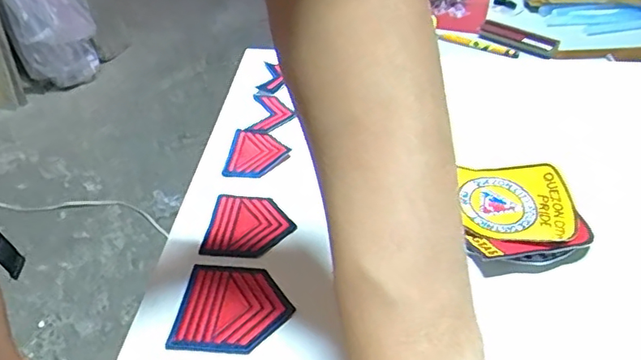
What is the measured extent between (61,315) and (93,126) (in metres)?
0.810

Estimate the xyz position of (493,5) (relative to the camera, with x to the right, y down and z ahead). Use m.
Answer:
(0.240, -0.242, 0.771)

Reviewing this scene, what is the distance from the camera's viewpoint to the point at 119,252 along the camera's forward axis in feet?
4.463

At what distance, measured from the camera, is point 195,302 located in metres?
0.344

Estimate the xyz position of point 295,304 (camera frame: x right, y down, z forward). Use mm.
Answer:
(-15, 76, 341)

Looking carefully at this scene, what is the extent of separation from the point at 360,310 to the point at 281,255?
0.157m

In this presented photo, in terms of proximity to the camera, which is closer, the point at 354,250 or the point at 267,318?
the point at 354,250

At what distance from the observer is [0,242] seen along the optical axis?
0.503m

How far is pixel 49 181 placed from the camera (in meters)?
1.610

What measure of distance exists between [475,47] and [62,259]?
1.110 metres

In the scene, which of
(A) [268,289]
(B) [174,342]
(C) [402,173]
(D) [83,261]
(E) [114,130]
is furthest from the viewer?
(E) [114,130]

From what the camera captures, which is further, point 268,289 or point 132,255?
point 132,255

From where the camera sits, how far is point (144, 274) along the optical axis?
129.8 centimetres

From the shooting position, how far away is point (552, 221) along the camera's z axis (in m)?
0.398

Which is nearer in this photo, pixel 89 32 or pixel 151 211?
pixel 151 211

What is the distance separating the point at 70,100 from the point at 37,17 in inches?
12.75

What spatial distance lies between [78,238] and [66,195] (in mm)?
249

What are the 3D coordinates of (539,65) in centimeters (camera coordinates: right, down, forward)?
(25.4, -13.3, 64.3)

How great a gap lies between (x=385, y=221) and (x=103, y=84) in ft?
6.614

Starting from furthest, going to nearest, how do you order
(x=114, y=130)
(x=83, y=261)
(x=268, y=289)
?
(x=114, y=130)
(x=83, y=261)
(x=268, y=289)

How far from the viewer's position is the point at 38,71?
186.5 cm

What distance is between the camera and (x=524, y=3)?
0.760 metres

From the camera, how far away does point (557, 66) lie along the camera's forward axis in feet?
2.110
